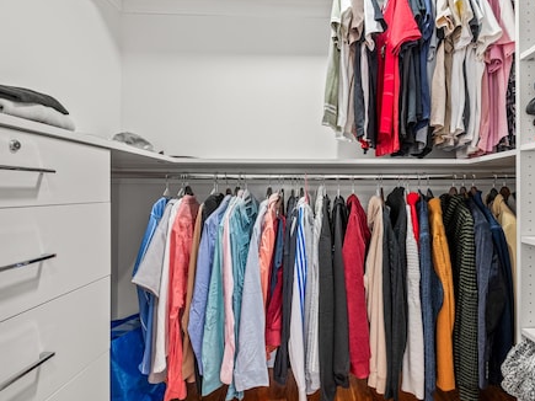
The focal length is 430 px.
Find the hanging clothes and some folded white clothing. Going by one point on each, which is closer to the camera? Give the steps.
Hanging clothes: pixel (376, 297), depth ≈ 163.4 cm
Folded white clothing: pixel (28, 112), depth ≈ 104.6 cm
Depths: 104.6 < 163.4
Answer: folded white clothing
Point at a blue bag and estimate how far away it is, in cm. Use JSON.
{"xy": [129, 374], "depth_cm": 169.7}
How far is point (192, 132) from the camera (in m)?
2.179
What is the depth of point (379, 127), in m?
1.785
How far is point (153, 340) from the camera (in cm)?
165.1
